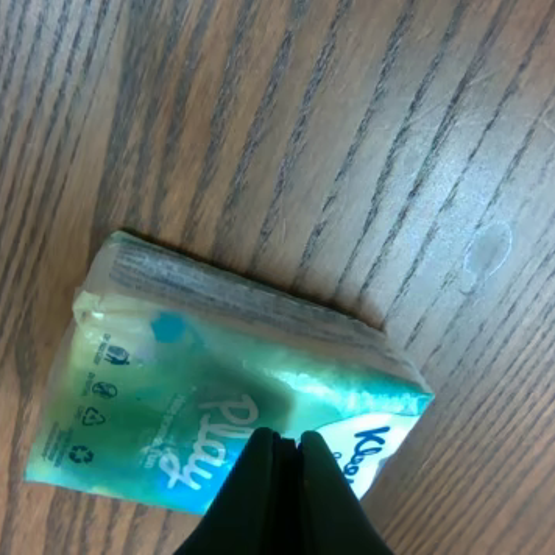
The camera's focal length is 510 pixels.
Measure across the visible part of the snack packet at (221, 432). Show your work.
True size ≈ 5.1 cm
Edges: (192, 512), (274, 292)
Size in pixels = √((274 − 192)² + (512 − 292)²) = 235 px
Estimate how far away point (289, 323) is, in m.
0.106
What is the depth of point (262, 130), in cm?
10.3
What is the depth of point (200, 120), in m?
0.101
